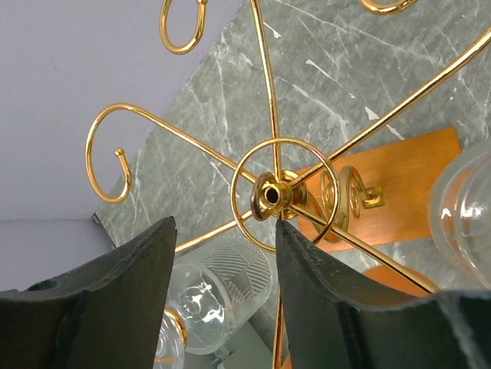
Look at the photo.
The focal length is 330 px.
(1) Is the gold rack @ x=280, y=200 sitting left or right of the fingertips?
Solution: right
